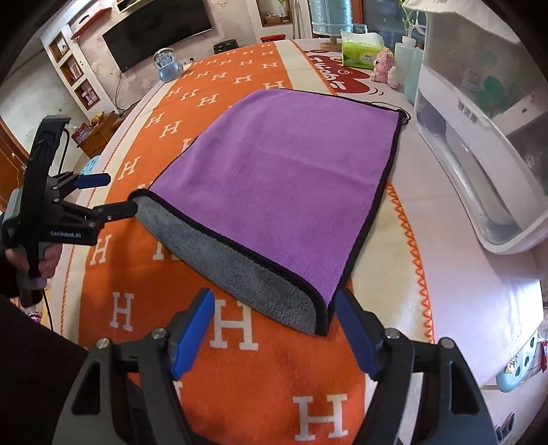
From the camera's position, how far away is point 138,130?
399mm

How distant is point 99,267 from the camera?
228 mm

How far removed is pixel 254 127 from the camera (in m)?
0.283

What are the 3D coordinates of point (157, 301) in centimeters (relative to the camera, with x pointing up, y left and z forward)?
(-7.0, 12.7, 19.2)

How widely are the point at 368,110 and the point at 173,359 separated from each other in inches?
14.75

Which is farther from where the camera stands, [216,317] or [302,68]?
[302,68]

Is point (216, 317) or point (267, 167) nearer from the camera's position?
point (216, 317)

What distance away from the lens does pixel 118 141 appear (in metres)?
0.412

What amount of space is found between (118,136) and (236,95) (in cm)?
37.4

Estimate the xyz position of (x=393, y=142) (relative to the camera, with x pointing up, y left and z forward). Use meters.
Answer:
(0.127, -0.161, 0.232)

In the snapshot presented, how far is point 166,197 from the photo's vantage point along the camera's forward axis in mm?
244

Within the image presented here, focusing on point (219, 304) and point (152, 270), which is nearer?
point (219, 304)

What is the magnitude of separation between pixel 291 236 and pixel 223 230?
70mm

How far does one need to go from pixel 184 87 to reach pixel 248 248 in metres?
0.600

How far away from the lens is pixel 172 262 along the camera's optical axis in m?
0.210

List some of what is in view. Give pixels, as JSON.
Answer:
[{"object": "white translucent plastic container", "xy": [480, 164]}]

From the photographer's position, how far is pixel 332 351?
0.147 metres

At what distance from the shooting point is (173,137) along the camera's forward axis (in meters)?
0.333
